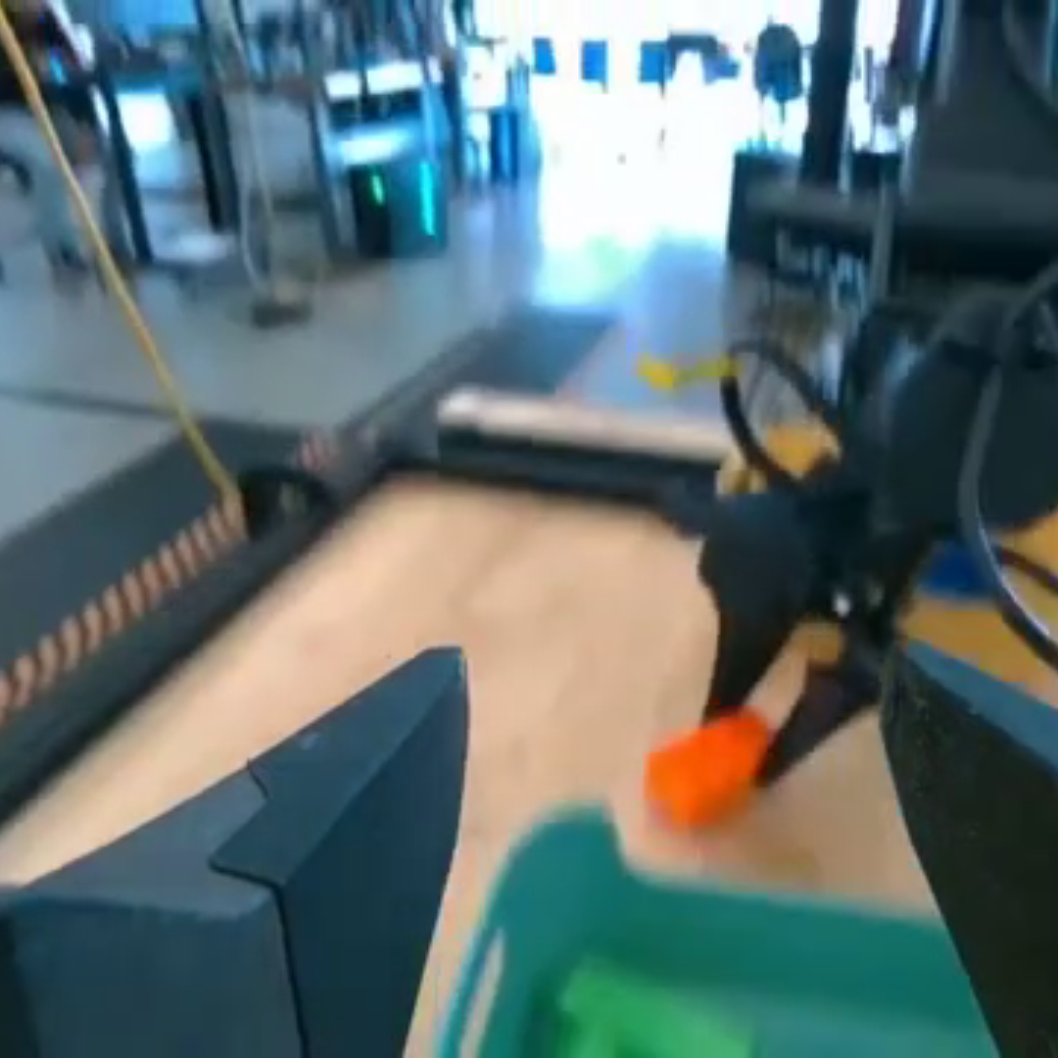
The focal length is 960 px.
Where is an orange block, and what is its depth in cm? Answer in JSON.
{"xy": [700, 774], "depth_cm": 42.4}
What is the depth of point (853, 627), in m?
0.39
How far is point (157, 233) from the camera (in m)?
4.37
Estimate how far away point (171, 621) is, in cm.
53.2
